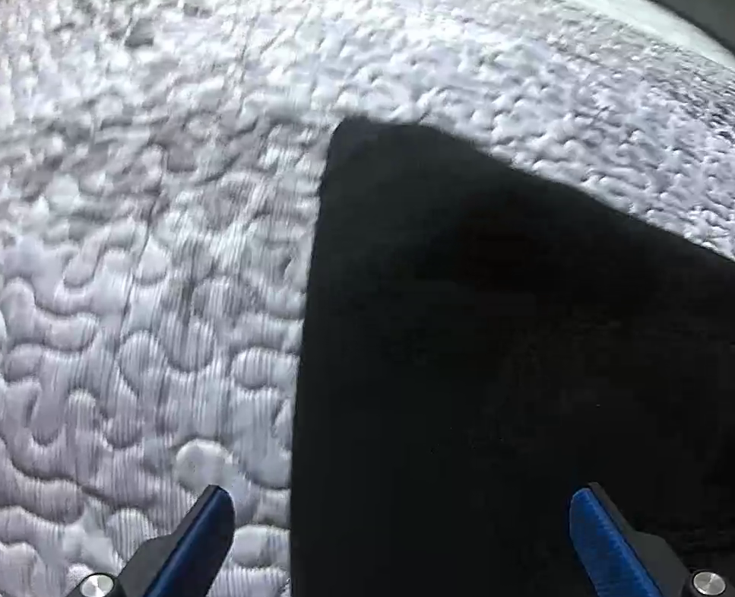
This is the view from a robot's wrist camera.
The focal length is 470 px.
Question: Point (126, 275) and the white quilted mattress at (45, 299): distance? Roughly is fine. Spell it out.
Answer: Forty millimetres

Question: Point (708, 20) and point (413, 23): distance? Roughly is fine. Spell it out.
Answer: Seven hundred eighteen millimetres

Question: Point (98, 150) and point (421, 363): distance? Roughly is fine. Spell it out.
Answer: Two hundred one millimetres

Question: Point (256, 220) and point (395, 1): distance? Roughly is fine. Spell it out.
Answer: Two hundred ninety-eight millimetres

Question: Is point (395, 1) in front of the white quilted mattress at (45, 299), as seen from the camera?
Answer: No

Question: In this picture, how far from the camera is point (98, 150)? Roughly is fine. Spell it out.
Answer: Two hundred fourteen millimetres

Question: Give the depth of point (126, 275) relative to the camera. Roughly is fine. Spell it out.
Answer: One hundred eighty-one millimetres

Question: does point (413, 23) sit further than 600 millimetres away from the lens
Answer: No

